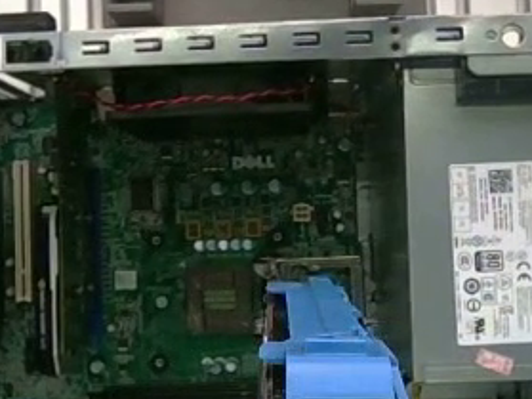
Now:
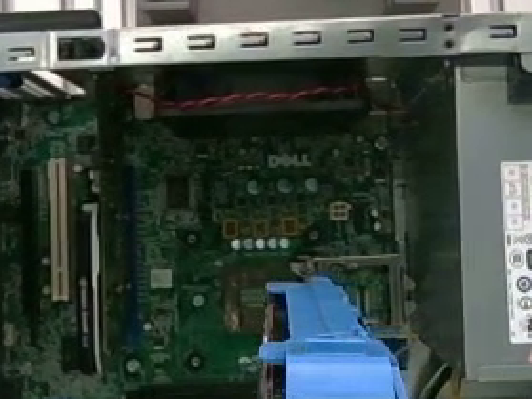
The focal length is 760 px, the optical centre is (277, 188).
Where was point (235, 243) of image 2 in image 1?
[198, 244]
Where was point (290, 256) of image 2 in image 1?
[254, 258]
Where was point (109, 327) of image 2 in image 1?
[68, 328]
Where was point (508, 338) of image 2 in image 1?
[455, 340]
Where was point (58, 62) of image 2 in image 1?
[6, 64]
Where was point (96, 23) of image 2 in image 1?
[48, 26]
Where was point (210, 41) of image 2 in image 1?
[157, 43]
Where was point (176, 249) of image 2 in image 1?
[140, 250]
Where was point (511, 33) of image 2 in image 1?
[458, 35]
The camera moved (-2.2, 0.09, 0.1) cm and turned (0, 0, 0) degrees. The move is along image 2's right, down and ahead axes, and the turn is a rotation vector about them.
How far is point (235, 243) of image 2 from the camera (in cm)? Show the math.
In image 1: (198, 244)
Lens distortion: small
Corrected for the turn = (198, 244) rotated by (0, 0, 0) degrees = (198, 244)
Shift in x = 198 − 235 = -37 px
Pixels from centre = 198 − 277 = -79 px
Depth = (focal length × move right − pixels from centre × move ahead) ÷ shift = (760 × (-2.2) − (-79) × 0.1) ÷ (-37) = (-1672 − (-7.9)) ÷ (-37) = -1664.1 ÷ (-37) = 45.0 cm
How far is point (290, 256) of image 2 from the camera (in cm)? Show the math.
In image 1: (254, 258)
Lens distortion: small
Corrected for the turn = (254, 258) rotated by (0, 0, 0) degrees = (254, 258)
Shift in x = 254 − 290 = -36 px
Pixels from centre = 254 − 277 = -23 px
Depth = (focal length × move right − pixels from centre × move ahead) ÷ shift = (760 × (-2.2) − (-23) × 0.1) ÷ (-36) = (-1672 − (-2.3)) ÷ (-36) = -1669.7 ÷ (-36) = 46.4 cm
